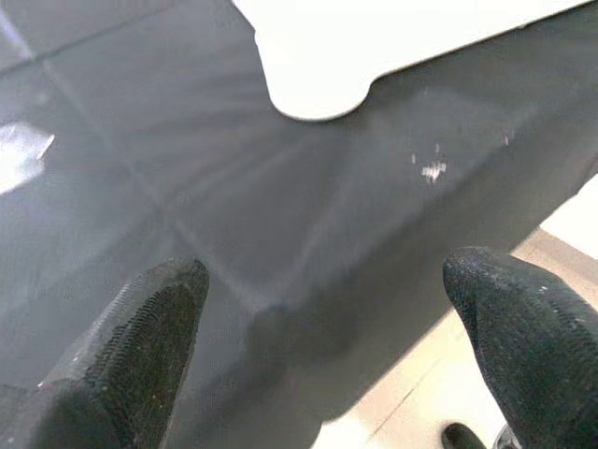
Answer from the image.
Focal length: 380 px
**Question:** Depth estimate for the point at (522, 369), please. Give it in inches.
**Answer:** 3 in

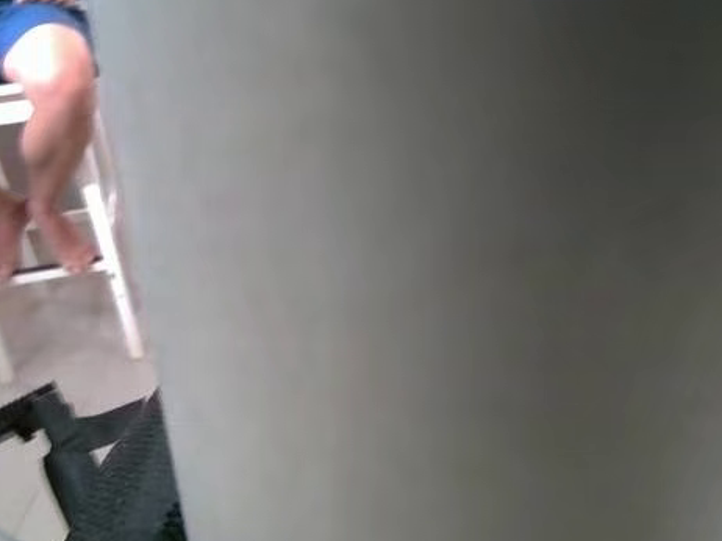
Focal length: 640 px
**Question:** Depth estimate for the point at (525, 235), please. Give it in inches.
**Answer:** 2 in

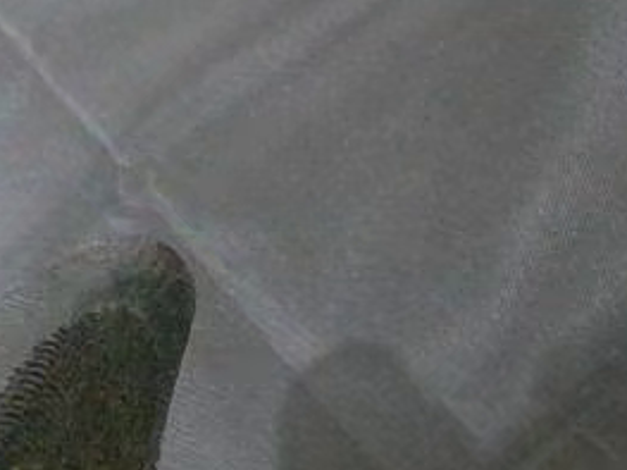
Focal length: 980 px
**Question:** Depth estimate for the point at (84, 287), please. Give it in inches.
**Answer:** 3 in

